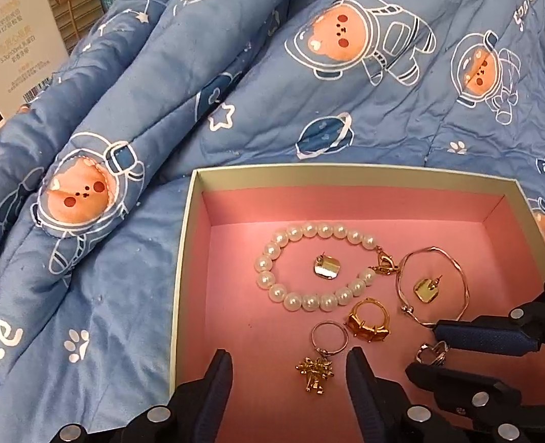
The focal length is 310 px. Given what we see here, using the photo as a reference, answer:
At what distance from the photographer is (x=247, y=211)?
183 mm

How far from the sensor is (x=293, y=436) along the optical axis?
12.1 cm

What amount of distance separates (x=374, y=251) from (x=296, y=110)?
0.113 meters

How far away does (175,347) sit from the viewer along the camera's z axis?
0.102m

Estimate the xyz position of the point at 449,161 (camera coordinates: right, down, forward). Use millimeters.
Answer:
(145, -55, 228)

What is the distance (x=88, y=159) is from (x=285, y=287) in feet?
0.461

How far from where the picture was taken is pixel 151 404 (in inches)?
4.91

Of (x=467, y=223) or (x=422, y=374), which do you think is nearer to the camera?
(x=422, y=374)

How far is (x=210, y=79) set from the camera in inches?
7.33

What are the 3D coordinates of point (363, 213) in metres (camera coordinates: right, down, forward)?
(0.055, -0.006, 0.187)

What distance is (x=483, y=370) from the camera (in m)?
0.134

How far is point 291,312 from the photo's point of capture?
0.520 ft

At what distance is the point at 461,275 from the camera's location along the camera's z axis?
16.9 cm

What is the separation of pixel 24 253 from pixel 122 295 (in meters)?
0.066

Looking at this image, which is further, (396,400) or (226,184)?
(226,184)

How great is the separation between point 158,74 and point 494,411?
23.4 centimetres

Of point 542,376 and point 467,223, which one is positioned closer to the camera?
point 542,376

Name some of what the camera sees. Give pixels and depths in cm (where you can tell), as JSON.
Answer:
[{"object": "pearl bracelet", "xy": [317, 266]}, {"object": "pink-lined box", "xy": [189, 258], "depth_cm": 13.4}, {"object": "blue quilt", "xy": [393, 100], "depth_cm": 22.6}]
